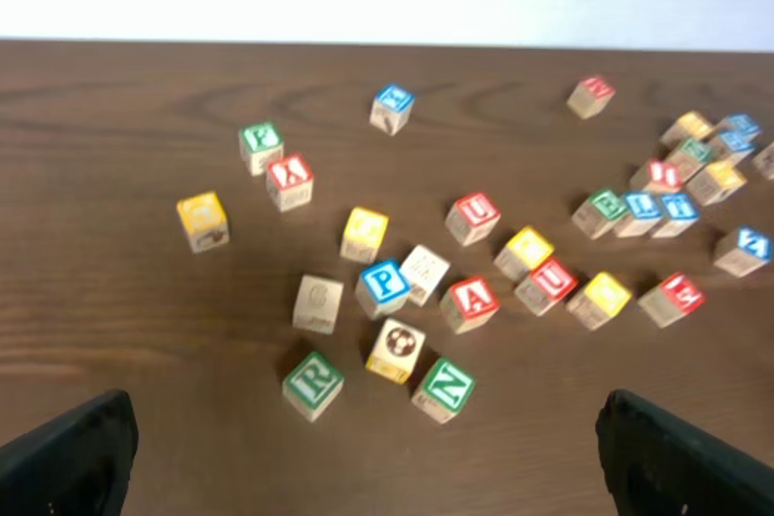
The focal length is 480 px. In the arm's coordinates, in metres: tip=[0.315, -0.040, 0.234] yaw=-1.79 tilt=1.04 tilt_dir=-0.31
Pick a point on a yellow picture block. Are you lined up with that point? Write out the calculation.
Yellow picture block: at (398, 346)
Going straight down, the gripper lands at: (296, 513)
Gap right in the picture ≈ 0.059 m
Gap up in the picture ≈ 0.101 m
Picture right, in the arm's axes = (cos(yaw), sin(yaw)) = (cos(-1.79), sin(-1.79)) = (-0.217, -0.976)
Picture up, in the arm's axes = (-sin(yaw), cos(yaw)) = (0.976, -0.217)
Move = gap right * picture right + gap up * picture up = 0.059 * (-0.217, -0.976) + 0.101 * (0.976, -0.217) = (0.086, -0.080) m
Target = tip + move = (0.315, -0.040) + (0.086, -0.080) = (0.401, -0.120) m
Length of the move = sqrt(0.086^2 + (-0.080)^2) = 0.117 m
Lined up (within 0.02 m)? 0.117 >= 0.02, so no
